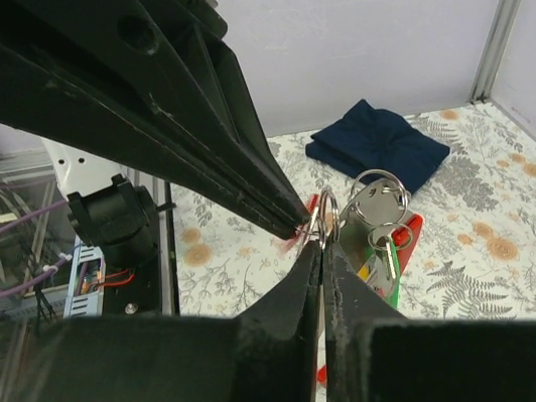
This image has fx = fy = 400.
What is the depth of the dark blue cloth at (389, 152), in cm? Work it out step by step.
Real size ≈ 21.0 cm
Opposite edges: (331, 125), (432, 173)
Size in the image = sqrt((432 - 331)^2 + (173 - 125)^2) = 112 px
Depth = focal length * real size / size in the image = 400 * 21.0 / 112 = 75.0 cm
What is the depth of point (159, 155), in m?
0.114
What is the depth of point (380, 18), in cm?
75.0
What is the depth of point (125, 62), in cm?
9.8
